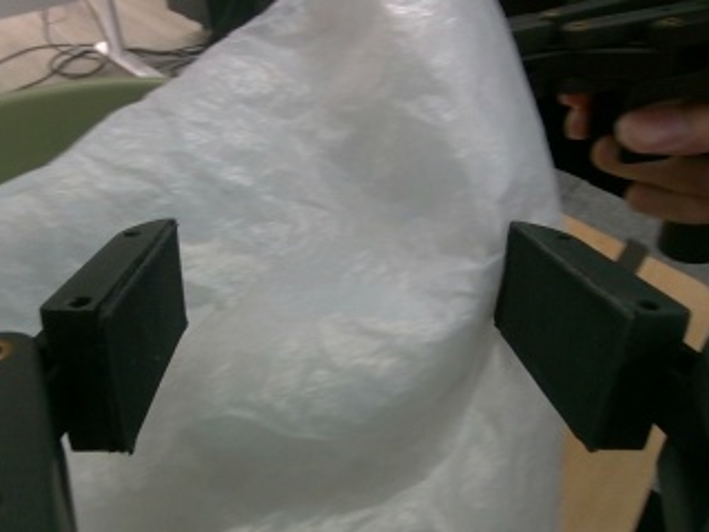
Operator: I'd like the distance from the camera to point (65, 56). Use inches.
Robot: The depth is 73.3 inches.
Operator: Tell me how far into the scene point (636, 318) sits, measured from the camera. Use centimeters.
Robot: About 7.2 centimeters.
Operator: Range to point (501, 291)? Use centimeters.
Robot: Looks like 10.5 centimeters.
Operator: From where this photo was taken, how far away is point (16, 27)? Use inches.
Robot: About 78.3 inches.
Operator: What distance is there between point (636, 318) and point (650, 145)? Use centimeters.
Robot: Looks like 10.5 centimeters.
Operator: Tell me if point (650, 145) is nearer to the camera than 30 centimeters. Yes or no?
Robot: yes
